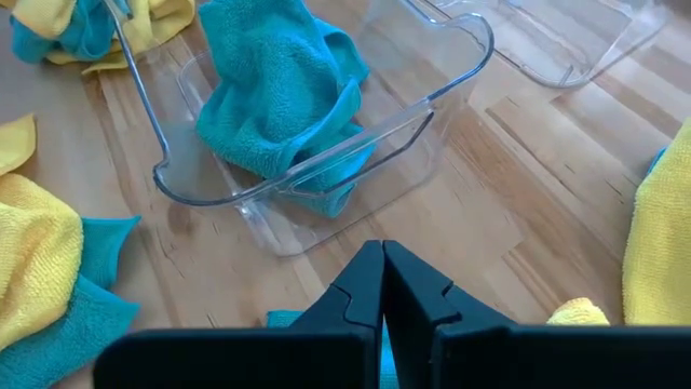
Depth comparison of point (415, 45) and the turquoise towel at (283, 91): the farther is point (415, 45).
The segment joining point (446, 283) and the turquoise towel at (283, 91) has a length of 20 cm.
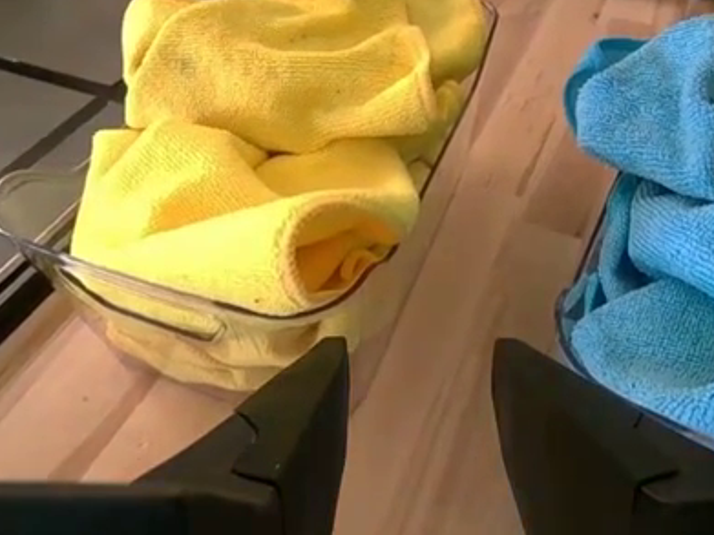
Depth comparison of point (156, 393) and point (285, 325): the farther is point (156, 393).
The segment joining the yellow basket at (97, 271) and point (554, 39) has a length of 45 cm.
